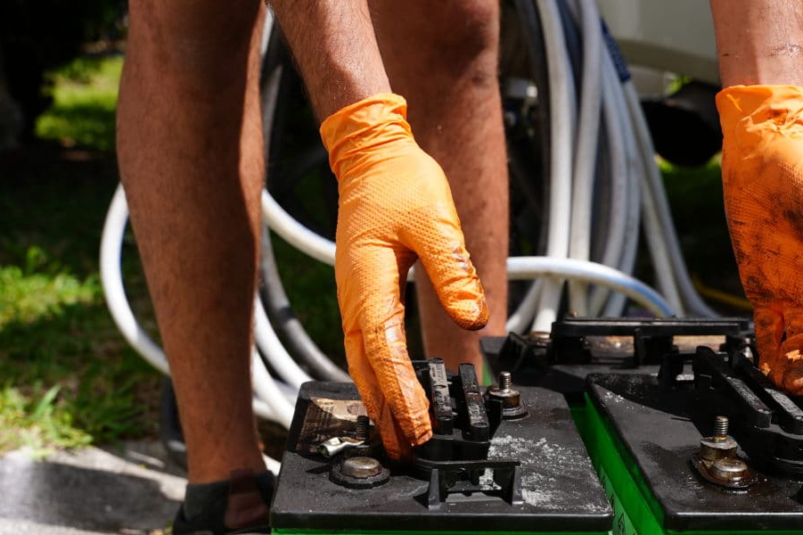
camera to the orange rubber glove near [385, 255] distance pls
Close to 39 in.
